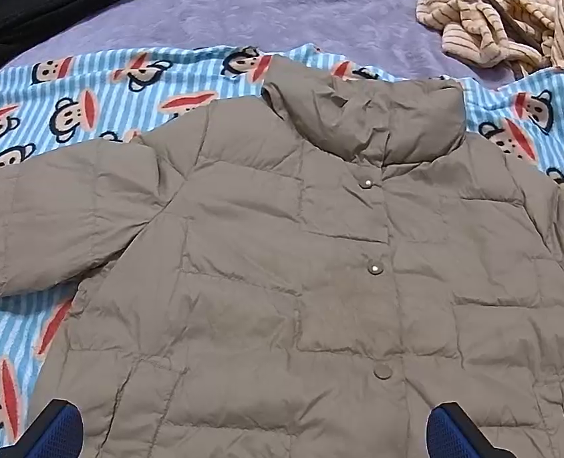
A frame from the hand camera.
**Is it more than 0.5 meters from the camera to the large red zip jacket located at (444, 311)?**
I can't tell, because I don't see any large red zip jacket.

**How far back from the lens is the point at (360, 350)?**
The distance between the camera and the point at (360, 350) comes out to 0.308 meters.

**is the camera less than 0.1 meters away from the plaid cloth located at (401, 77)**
I can't find the plaid cloth in this picture.

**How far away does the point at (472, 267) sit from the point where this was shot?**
The camera sees the point at (472, 267) at a depth of 0.374 meters.

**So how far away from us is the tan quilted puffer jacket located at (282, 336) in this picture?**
Along the camera's viewing axis, the tan quilted puffer jacket located at (282, 336) is 0.306 meters out.

